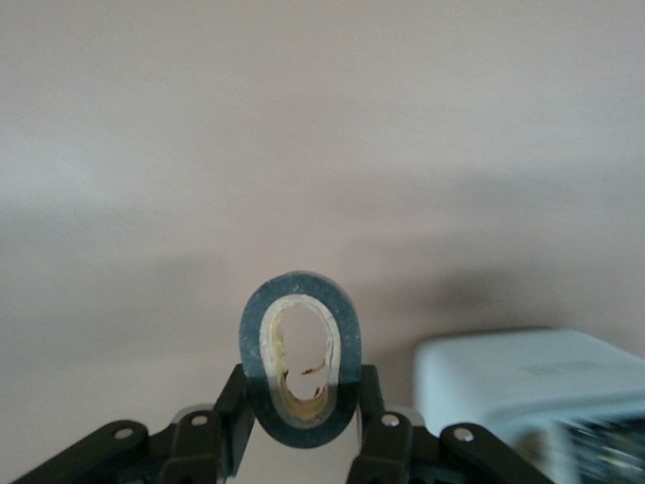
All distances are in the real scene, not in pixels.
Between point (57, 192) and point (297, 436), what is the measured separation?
243 mm

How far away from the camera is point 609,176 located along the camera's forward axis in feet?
1.051

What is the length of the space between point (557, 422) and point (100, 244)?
0.996ft

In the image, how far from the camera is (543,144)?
1.022 ft

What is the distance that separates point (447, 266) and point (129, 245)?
0.770 ft

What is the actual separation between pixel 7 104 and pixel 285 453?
317 mm

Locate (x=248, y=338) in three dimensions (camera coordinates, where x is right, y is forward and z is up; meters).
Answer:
(-0.027, 0.148, -0.035)

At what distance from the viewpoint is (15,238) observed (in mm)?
284

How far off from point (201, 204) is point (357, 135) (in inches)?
4.80

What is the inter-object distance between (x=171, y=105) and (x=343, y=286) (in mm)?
176

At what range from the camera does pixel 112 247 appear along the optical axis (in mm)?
291

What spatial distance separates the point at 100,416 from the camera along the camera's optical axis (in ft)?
1.001

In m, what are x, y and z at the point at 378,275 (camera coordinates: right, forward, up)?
(0.043, 0.311, -0.026)

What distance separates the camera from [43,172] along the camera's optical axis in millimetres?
280

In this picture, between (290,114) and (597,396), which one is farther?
(290,114)

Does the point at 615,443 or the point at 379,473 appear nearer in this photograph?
the point at 379,473

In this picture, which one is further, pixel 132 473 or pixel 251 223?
pixel 251 223

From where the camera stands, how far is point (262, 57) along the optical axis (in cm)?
28.4

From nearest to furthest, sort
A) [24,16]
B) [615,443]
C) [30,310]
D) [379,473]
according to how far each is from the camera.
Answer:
1. [379,473]
2. [615,443]
3. [24,16]
4. [30,310]

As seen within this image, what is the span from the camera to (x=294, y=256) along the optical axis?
0.997ft

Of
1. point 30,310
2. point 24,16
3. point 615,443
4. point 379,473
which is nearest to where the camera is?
point 379,473

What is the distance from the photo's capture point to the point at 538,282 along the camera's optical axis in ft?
1.067

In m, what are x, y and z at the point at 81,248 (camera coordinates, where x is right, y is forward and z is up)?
(-0.169, 0.289, -0.004)
